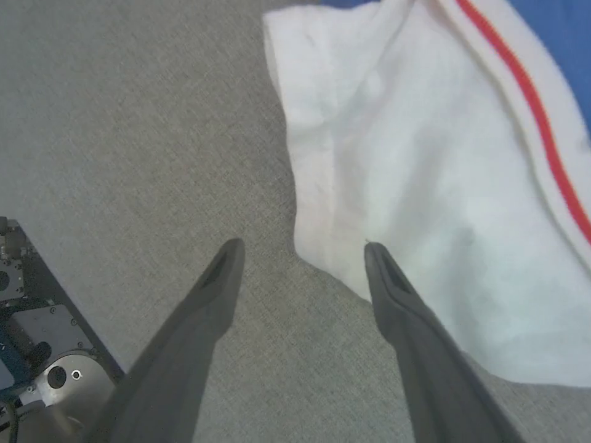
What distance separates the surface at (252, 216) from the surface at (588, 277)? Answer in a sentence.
The direct distance between the surface at (252, 216) and the surface at (588, 277) works out to 15.5 cm.
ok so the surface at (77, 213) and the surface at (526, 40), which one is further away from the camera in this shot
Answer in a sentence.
Ranking the surface at (77, 213) and the surface at (526, 40) by depth, the farther comes out as the surface at (77, 213).
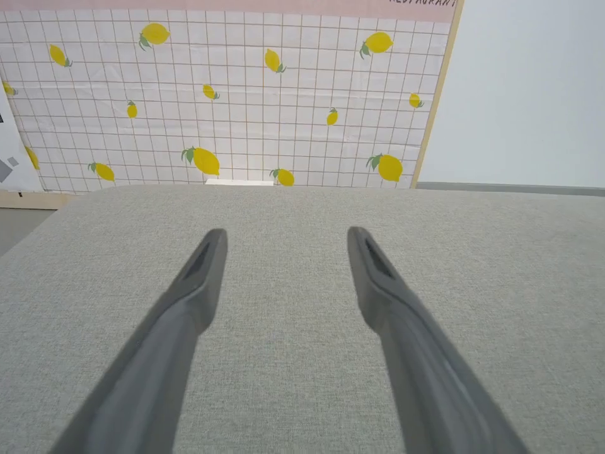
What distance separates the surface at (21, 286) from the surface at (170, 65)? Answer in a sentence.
The direct distance between the surface at (21, 286) and the surface at (170, 65) works out to 68.7 cm.
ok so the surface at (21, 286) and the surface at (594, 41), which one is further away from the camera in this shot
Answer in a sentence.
Ranking the surface at (21, 286) and the surface at (594, 41) by depth, the farther comes out as the surface at (594, 41).
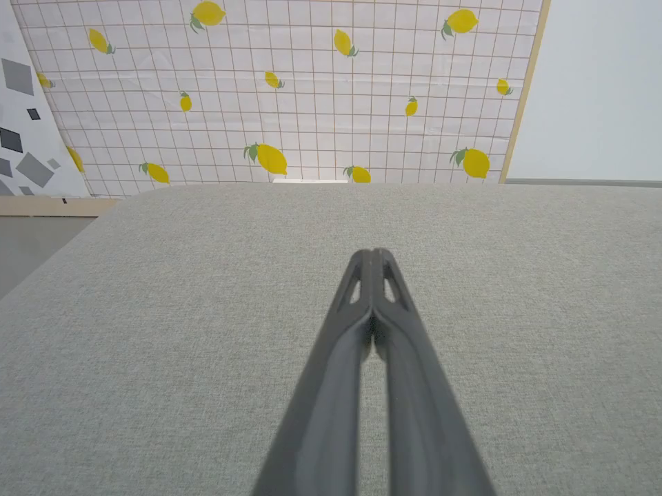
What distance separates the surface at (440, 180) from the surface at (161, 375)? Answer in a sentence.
The direct distance between the surface at (440, 180) and the surface at (161, 375) works out to 85.1 cm.
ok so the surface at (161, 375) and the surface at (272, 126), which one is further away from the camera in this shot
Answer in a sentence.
Ranking the surface at (161, 375) and the surface at (272, 126) by depth, the farther comes out as the surface at (272, 126).
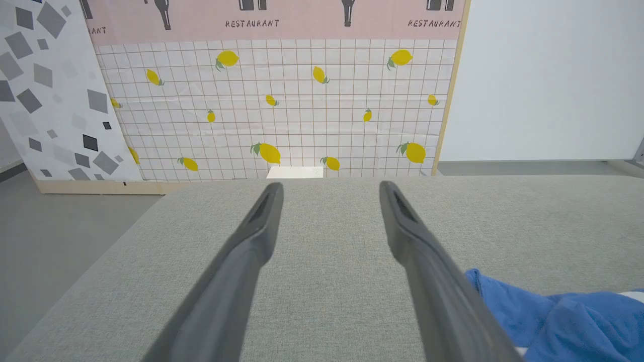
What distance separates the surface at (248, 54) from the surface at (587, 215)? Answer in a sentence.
The direct distance between the surface at (248, 54) and the surface at (587, 215) works out to 89.0 cm.
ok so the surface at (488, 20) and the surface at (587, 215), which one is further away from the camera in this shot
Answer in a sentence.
Ranking the surface at (488, 20) and the surface at (587, 215) by depth, the farther comes out as the surface at (488, 20).
